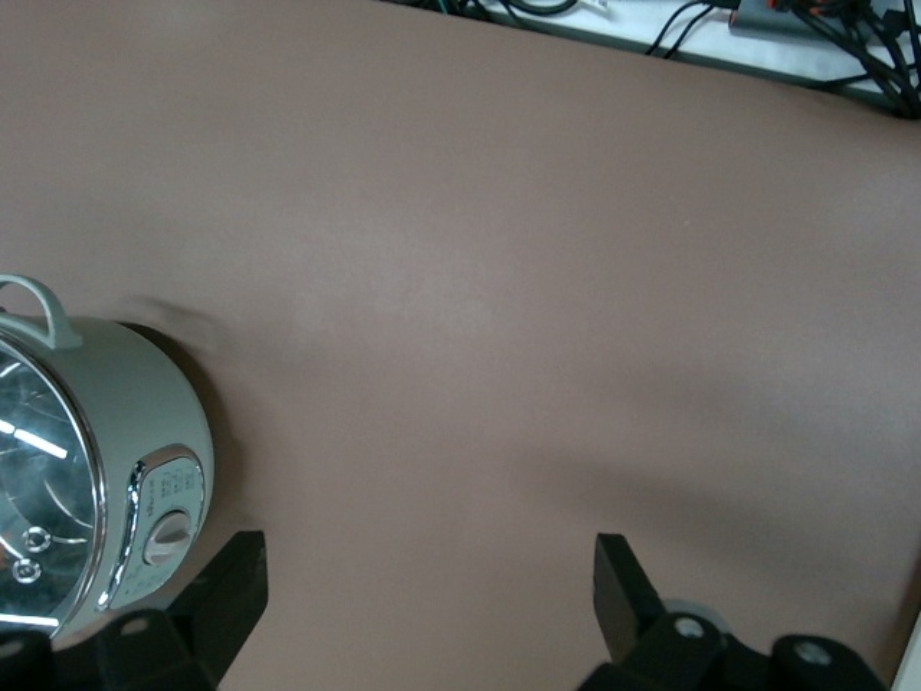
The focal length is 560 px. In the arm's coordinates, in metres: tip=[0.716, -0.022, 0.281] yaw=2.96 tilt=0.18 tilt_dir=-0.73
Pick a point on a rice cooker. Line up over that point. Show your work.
Rice cooker: pixel (107, 457)
Going straight down, the gripper lands at: (507, 429)
Gap right in the image ~ -0.254 m
Gap up in the image ~ -0.003 m
Image right, in the arm's axes = (cos(yaw), sin(yaw)) = (cos(2.96), sin(2.96)) = (-0.984, 0.181)
Image up, in the arm's axes = (-sin(yaw), cos(yaw)) = (-0.181, -0.984)
Move = gap right * image right + gap up * image up = -0.254 * (-0.984, 0.181) + (-0.003) * (-0.181, -0.984) = (0.250, -0.043) m
New position = tip + move = (0.716, -0.022) + (0.250, -0.043) = (0.966, -0.065) m
Distance to move = sqrt(0.250**2 + (-0.043)**2) = 0.254 m
Lined up to begin with (within 0.02 m)? 0.254 >= 0.02, so no
